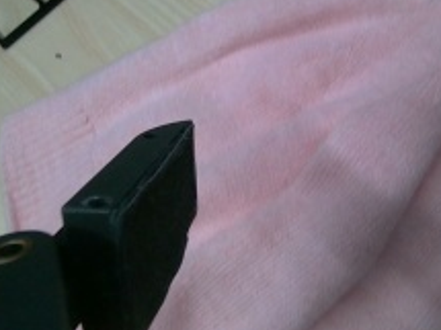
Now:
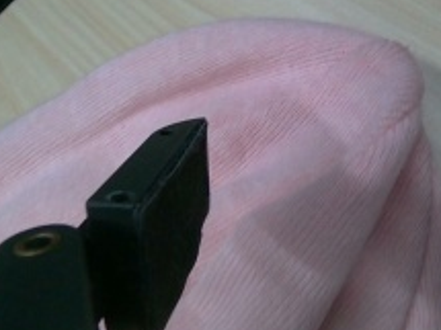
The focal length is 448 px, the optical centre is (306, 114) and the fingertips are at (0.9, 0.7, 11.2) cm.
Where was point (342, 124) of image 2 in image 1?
[416, 58]
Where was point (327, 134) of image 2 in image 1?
[403, 66]
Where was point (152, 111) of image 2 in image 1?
[244, 53]
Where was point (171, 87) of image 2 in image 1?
[265, 31]
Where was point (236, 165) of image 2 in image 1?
[322, 94]
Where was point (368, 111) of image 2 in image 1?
[439, 47]
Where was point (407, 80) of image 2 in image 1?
out of view
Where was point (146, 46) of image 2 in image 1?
out of view
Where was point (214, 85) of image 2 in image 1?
[300, 31]
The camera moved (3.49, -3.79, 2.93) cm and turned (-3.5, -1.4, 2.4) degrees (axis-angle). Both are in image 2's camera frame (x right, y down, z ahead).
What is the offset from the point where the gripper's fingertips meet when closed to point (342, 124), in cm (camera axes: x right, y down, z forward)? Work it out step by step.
In image 1: (416, 58)
Lens distortion: small
Corrected for the turn = (416, 58) rotated by (3.5, 1.4, -2.4) degrees = (426, 25)
Parallax in y = 25 - 124 = -99 px
Pixels from centre = 25 - 114 = -89 px
Depth = (focal length × move down - pixels from centre × move ahead) / parallax = (448 × (-3.79) - (-89) × 2.93) / (-99) = (-1697.92 - (-260.77)) / (-99) = -1437.15 / (-99) = 14.5 cm
Right of the camera = (x - centre x) × depth / focal length = (342 - 306) × 14.5 / 448 = 1.2 cm
Down from the camera = (y - centre y) × depth / focal length = (124 - 114) × 14.5 / 448 = 0.3 cm
From the fingertips = (right, down, depth) - fingertips = (1.2, 0.3, 14.5) - (0.9, 0.7, 11.2) = (0.3, -0.4, 3.3) cm
Between the fingers? no
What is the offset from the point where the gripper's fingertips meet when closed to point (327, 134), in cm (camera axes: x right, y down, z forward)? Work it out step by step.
In image 1: (403, 66)
Lens distortion: small
Corrected for the turn = (403, 66) rotated by (3.5, 1.4, -2.4) degrees = (413, 33)
Parallax in y = 33 - 134 = -101 px
Pixels from centre = 33 - 114 = -81 px
Depth = (focal length × move down - pixels from centre × move ahead) / parallax = (448 × (-3.79) - (-81) × 2.93) / (-101) = (-1697.92 - (-237.33)) / (-101) = -1460.59 / (-101) = 14.5 cm
Right of the camera = (x - centre x) × depth / focal length = (327 - 306) × 14.5 / 448 = 0.7 cm
Down from the camera = (y - centre y) × depth / focal length = (134 - 114) × 14.5 / 448 = 0.6 cm
From the fingertips = (right, down, depth) - fingertips = (0.7, 0.6, 14.5) - (0.9, 0.7, 11.2) = (-0.2, -0.1, 3.3) cm
Between the fingers? no
